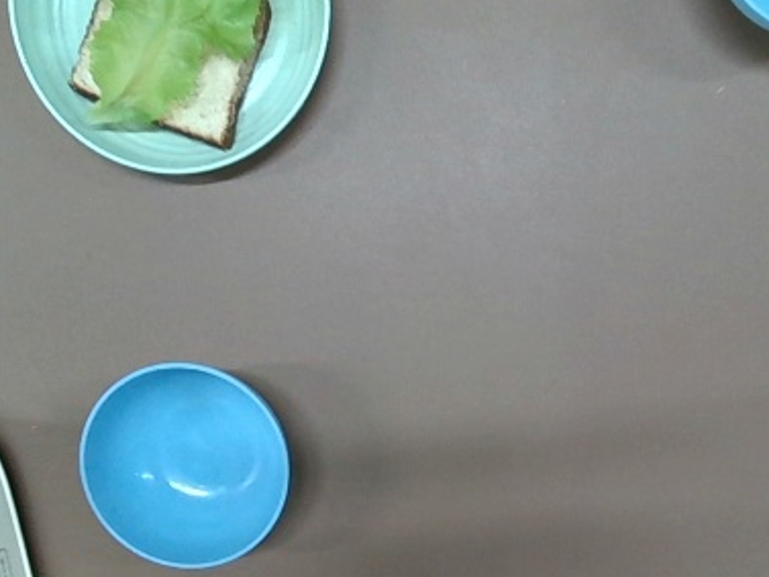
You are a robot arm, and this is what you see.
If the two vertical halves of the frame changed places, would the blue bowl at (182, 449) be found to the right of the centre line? Yes
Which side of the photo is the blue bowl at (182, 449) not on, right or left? Right
